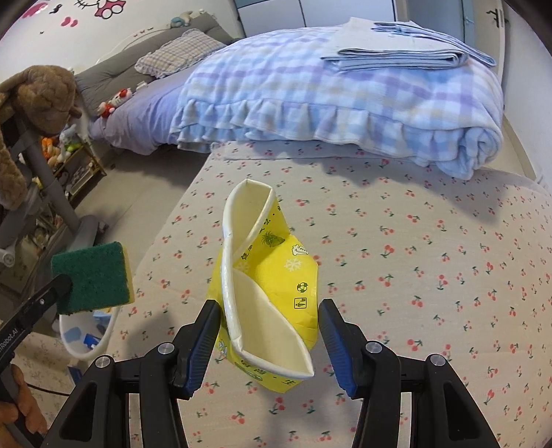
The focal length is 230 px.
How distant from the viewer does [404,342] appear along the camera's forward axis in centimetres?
17.2

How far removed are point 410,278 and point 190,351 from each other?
0.23m

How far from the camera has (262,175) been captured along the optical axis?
355 mm

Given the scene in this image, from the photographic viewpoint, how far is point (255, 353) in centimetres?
9.4

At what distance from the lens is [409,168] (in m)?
0.30

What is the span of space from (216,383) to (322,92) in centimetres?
38.7

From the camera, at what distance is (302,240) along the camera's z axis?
0.27 meters

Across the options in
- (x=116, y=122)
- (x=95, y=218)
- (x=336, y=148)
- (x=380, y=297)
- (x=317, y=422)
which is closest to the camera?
(x=317, y=422)

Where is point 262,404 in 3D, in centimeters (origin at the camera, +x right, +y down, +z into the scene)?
(-1.1, 16.7, 16.2)

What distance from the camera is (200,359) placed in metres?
0.07

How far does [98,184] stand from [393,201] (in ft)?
5.85

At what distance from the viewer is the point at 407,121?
0.788ft

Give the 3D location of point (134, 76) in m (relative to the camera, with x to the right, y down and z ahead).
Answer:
(-0.989, -1.100, 1.141)

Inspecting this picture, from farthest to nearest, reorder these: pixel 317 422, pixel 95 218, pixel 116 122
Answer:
pixel 116 122
pixel 95 218
pixel 317 422

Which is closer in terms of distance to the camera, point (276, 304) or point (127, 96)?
point (276, 304)

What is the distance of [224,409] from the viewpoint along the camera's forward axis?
0.531 ft

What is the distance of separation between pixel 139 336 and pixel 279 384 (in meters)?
0.22

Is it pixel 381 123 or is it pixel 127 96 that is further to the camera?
pixel 127 96

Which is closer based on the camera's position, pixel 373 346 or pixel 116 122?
pixel 373 346

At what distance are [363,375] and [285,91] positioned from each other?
1.205 feet

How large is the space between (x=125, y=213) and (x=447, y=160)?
118.1 centimetres

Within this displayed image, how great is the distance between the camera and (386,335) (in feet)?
0.59

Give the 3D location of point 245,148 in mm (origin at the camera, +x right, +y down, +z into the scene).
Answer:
(-55, -138, 397)
